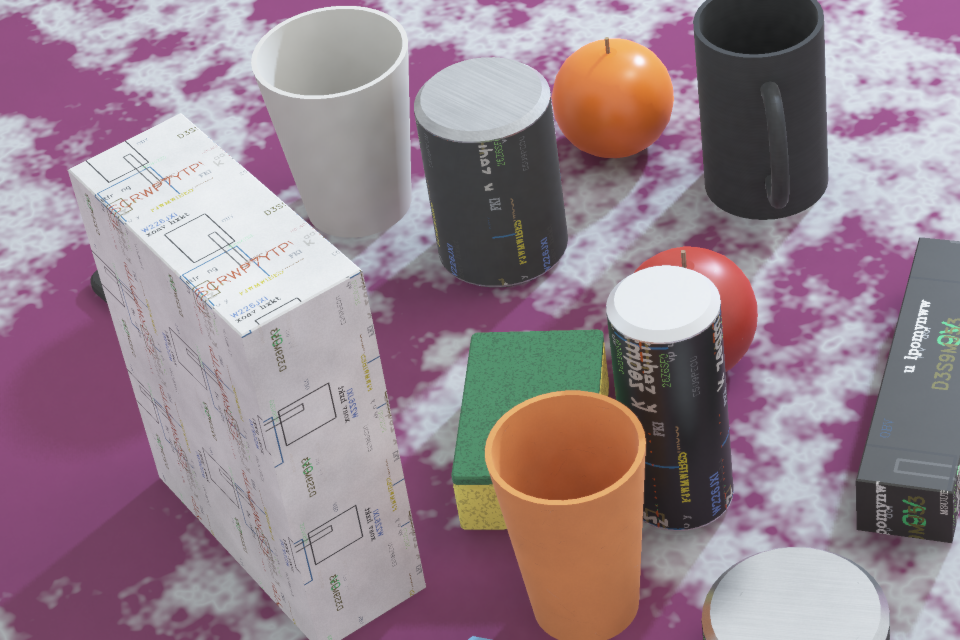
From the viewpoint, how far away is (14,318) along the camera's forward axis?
1349 millimetres

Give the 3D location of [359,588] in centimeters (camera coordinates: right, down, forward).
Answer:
(-5.7, 12.8, 112.8)

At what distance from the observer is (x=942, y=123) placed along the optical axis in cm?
138.1

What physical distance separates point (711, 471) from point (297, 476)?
0.684 feet

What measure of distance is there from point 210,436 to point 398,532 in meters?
0.10

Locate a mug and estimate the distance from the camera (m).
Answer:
(762, 105), 1.282 m

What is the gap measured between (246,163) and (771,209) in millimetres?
324

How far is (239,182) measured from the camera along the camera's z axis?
1.08m

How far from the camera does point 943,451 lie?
3.725ft

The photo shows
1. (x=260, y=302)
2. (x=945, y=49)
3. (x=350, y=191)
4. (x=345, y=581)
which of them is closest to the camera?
(x=260, y=302)

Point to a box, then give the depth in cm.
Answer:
(254,375), 101.5 cm

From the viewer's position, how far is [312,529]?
1.09 m

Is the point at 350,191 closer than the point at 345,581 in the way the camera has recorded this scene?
No

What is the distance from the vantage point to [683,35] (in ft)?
4.85

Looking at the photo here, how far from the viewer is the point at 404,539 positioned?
44.47 inches

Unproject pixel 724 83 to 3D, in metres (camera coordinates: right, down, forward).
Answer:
(0.132, -0.128, 1.281)

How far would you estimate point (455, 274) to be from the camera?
1322mm

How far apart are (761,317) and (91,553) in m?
0.38

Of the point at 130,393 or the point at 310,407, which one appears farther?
the point at 130,393
